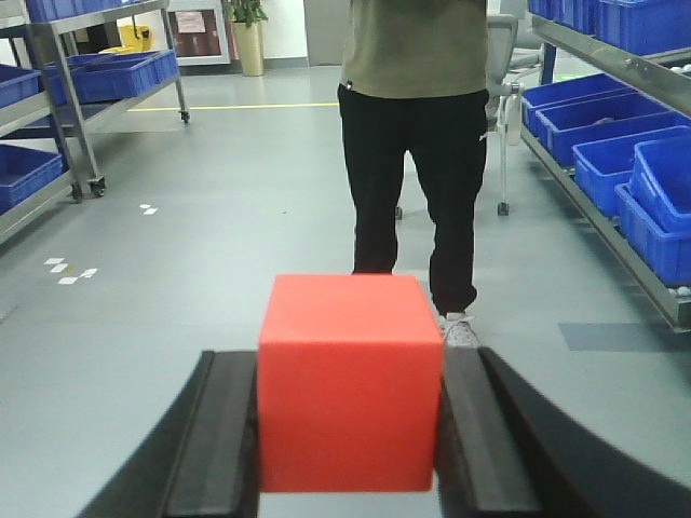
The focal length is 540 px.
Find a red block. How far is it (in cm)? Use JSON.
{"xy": [349, 364], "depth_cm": 10.0}
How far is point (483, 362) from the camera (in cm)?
10.6
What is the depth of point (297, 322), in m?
0.10
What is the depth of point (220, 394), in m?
0.10
